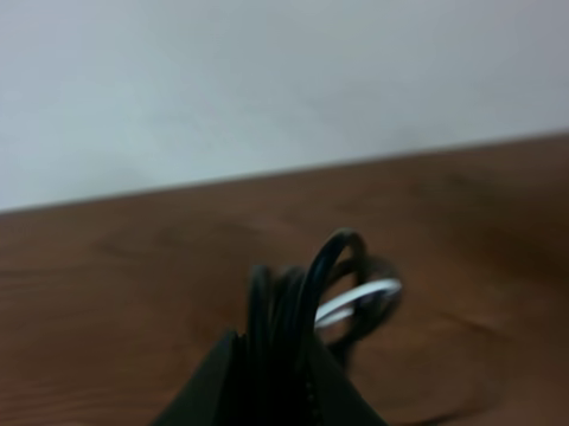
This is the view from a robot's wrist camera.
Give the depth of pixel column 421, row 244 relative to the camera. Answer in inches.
24.9 in
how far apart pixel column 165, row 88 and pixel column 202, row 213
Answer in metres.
0.208 m
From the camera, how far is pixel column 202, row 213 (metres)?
0.632 m
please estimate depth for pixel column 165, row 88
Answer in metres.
0.516 m
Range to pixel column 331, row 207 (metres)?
0.667 m
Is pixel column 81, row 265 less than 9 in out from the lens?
No
